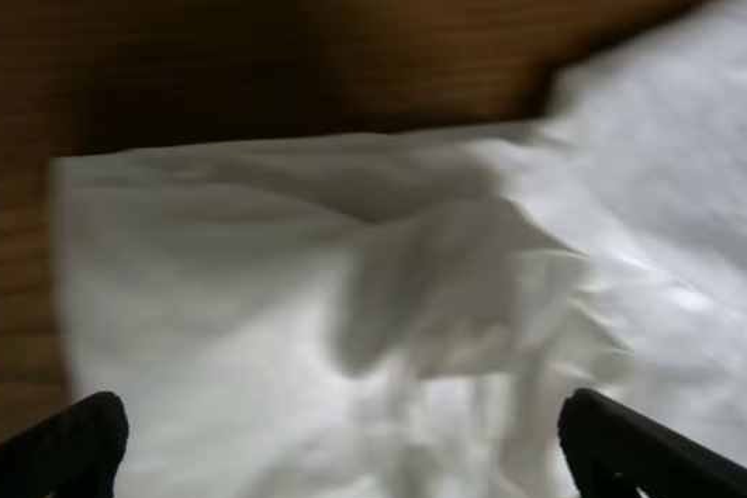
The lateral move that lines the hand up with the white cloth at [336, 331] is 0.3cm left.
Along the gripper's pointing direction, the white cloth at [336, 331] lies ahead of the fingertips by 8.0cm.
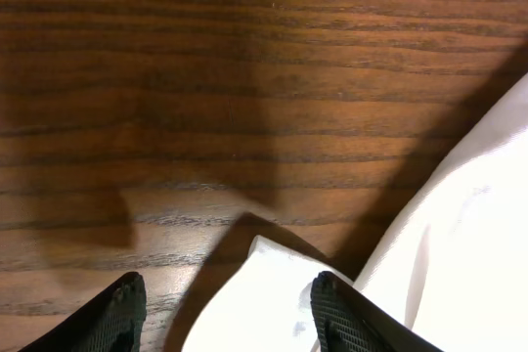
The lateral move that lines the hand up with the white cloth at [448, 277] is 9.5cm right.
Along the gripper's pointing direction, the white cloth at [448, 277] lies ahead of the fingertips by 3.3cm.
